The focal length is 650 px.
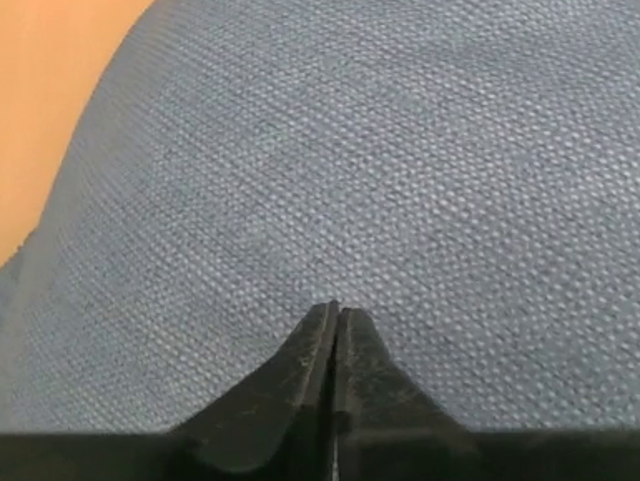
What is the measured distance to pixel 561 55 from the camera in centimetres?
17.3

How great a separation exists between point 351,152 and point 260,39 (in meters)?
0.049

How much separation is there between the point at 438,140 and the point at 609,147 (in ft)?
0.141

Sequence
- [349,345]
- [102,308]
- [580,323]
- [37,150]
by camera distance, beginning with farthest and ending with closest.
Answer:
[37,150]
[102,308]
[580,323]
[349,345]

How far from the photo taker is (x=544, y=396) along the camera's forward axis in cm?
14.6

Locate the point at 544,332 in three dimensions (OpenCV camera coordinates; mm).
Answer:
(53, 22, 150)

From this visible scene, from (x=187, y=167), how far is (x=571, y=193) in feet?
0.337

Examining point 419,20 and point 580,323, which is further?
point 419,20

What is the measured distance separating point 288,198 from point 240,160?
0.019m

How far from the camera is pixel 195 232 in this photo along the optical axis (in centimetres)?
17.6

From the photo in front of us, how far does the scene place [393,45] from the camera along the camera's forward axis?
0.183 m

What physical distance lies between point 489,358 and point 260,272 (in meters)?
0.061

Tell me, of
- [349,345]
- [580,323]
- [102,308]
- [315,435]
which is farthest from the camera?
[102,308]

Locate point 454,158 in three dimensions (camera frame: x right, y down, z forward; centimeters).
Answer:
(3.5, -2.1, 16.6)

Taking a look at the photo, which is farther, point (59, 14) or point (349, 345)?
point (59, 14)

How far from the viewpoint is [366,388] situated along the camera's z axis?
9.4 centimetres

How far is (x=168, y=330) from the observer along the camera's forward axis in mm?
172

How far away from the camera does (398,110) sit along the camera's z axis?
0.570ft

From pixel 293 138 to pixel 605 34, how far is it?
0.091 m

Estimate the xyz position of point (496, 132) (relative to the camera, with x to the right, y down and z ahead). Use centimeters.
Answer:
(4.6, -2.8, 16.6)

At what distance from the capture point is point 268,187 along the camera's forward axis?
6.86 inches

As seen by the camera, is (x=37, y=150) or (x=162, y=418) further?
(x=37, y=150)

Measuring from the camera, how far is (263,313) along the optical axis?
0.541 feet
